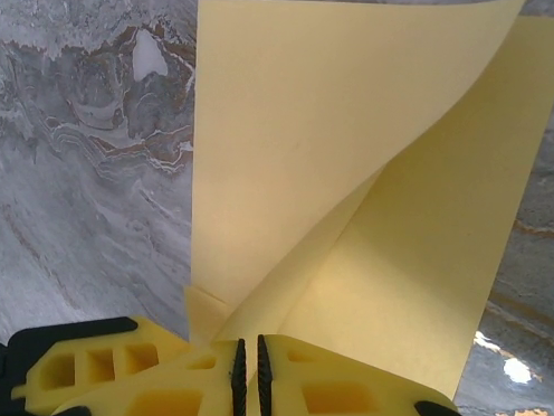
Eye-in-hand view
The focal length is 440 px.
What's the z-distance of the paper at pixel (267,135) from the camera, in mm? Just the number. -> 125
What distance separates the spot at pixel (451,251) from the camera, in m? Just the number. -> 0.099
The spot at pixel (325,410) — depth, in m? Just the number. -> 0.075
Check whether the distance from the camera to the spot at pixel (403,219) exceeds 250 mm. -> No.
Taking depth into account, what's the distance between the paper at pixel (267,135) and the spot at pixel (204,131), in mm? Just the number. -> 27
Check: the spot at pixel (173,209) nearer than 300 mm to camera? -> Yes.
